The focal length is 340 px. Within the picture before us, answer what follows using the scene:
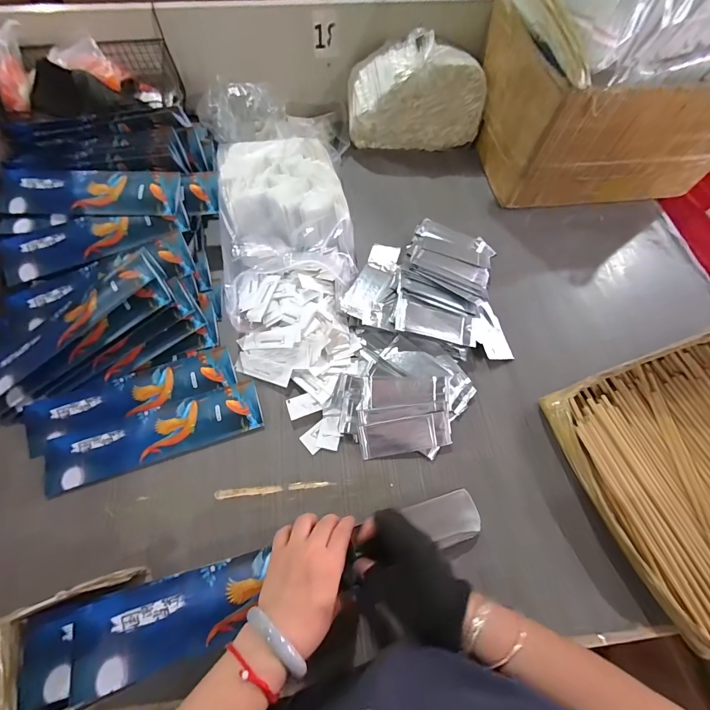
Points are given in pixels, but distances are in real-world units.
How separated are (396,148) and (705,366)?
0.658 m

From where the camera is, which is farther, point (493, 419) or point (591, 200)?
point (591, 200)

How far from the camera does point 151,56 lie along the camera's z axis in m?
0.616

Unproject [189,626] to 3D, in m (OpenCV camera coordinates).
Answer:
(-0.166, 0.271, 0.344)

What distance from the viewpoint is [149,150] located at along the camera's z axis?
1.802ft

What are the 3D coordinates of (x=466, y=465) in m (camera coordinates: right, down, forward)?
(0.153, 0.151, 0.471)

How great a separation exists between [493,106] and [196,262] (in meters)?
0.613

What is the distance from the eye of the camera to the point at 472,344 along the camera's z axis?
516 mm

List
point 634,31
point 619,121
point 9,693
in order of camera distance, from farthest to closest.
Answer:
1. point 619,121
2. point 634,31
3. point 9,693

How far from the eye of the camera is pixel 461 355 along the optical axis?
0.515 metres

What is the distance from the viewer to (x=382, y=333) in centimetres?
52.6

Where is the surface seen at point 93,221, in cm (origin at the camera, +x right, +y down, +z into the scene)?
(-40.0, -20.3, 52.6)

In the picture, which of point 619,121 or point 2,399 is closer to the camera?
point 2,399

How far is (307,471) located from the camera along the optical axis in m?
0.461

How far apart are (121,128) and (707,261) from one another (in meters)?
1.912

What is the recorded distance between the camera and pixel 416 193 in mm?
685

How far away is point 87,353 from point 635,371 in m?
0.770

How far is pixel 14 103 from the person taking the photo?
0.536m

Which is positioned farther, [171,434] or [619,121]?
[619,121]

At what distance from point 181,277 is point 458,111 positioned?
0.618m

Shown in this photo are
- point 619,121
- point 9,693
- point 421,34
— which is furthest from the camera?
point 421,34

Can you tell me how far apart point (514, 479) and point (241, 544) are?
1.194 feet

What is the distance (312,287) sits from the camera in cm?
53.0
